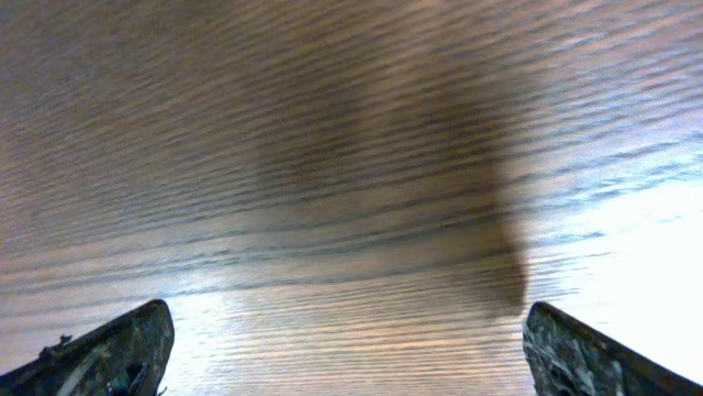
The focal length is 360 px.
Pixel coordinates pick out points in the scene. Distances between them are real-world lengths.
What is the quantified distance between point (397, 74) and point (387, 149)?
0.019 meters

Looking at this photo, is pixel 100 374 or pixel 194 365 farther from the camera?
pixel 194 365

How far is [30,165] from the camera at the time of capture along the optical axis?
135mm

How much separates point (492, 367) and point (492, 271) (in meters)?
0.035

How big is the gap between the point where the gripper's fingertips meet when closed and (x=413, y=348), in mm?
35

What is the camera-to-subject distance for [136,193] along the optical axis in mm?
126

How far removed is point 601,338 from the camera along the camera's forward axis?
7.2 centimetres

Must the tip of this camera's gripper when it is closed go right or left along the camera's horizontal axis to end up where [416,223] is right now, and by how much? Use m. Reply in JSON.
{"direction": "right", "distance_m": 0.020}

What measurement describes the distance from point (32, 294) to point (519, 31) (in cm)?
21.9

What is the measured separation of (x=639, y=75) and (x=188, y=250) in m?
0.140

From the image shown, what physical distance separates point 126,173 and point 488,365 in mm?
137

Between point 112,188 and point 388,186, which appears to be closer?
point 388,186

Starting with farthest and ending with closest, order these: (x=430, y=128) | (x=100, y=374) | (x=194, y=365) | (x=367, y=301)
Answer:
1. (x=194, y=365)
2. (x=367, y=301)
3. (x=430, y=128)
4. (x=100, y=374)

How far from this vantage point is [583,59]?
7.9cm

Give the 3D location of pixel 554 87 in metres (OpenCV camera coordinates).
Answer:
(0.048, -0.025, 0.082)

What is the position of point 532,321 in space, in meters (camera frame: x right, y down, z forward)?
(0.048, 0.032, 0.092)

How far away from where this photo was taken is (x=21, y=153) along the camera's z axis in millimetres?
134

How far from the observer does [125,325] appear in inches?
3.07

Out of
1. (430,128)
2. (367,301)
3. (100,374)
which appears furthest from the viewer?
(367,301)

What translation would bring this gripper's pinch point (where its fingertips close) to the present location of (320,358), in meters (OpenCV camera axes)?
(-0.010, 0.024, 0.035)

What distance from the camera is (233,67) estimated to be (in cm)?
10.1

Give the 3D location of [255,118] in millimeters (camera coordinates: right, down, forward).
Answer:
(-27, -23, 104)

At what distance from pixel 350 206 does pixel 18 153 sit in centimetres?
13.1

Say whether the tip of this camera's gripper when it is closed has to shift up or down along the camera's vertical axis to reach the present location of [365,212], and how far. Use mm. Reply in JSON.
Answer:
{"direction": "up", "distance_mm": 30}

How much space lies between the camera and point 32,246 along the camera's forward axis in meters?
0.151

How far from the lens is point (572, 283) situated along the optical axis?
3.78 inches

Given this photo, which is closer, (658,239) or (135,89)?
(658,239)
